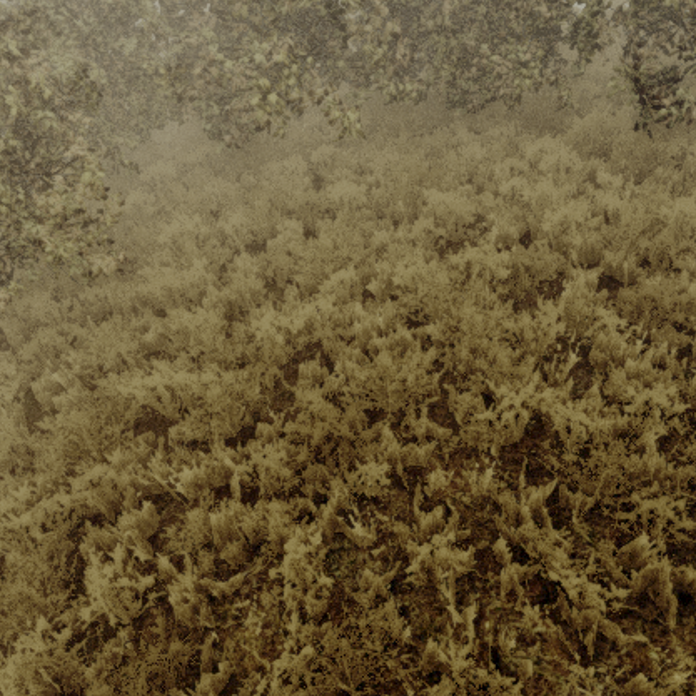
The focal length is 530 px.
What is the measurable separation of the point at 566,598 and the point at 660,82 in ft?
22.3

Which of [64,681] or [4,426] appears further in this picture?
[4,426]

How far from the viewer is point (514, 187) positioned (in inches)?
281

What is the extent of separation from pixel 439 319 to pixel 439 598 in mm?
2634

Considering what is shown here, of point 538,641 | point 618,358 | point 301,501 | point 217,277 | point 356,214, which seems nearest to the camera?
point 538,641

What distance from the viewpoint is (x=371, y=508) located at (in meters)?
4.46

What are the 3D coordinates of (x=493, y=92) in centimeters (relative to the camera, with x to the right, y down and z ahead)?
(243, -431, 859)

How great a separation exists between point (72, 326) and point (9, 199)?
1.54 metres

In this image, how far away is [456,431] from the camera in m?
4.87

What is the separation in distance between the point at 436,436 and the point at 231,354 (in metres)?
2.18

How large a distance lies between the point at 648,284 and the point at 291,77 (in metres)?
5.02

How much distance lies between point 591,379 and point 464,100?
5.83 meters

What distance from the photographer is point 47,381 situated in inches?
225

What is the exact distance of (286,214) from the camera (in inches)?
308

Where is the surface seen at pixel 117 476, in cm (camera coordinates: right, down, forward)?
(-195, 105, 460)

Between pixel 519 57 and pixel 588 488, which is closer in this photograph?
pixel 588 488

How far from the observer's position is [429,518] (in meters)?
3.94

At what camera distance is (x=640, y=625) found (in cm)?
367

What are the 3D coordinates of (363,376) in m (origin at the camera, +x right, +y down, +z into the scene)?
(0.12, 0.22, 4.75)

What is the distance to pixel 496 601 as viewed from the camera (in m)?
3.77

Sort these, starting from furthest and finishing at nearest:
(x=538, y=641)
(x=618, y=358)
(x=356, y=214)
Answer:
(x=356, y=214) > (x=618, y=358) > (x=538, y=641)

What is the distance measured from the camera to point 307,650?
328 cm

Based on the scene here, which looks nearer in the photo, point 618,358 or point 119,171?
point 618,358
